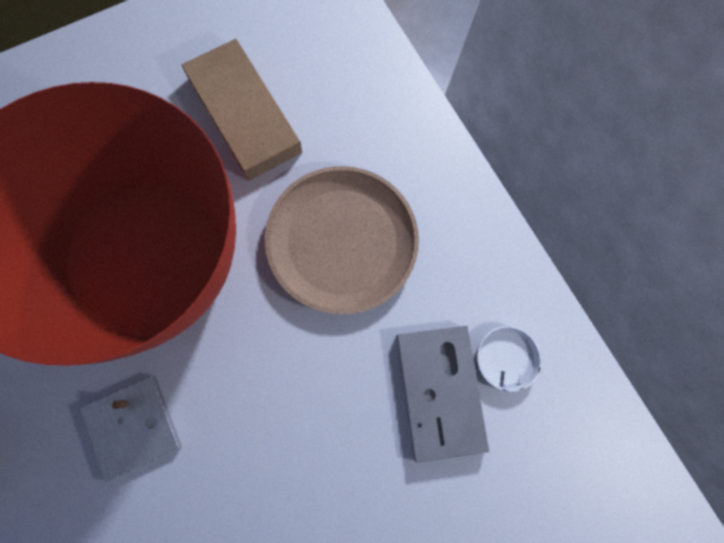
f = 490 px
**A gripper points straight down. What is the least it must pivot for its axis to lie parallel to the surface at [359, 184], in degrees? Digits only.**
59

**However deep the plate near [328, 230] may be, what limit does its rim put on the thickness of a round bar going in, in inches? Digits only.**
6

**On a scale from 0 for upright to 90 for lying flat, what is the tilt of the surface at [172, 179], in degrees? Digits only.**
21

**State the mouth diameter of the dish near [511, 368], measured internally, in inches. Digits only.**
2

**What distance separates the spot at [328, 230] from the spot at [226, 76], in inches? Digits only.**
7

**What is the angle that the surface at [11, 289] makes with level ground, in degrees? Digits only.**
76

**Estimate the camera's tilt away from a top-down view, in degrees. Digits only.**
13

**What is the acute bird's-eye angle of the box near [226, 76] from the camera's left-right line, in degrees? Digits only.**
59

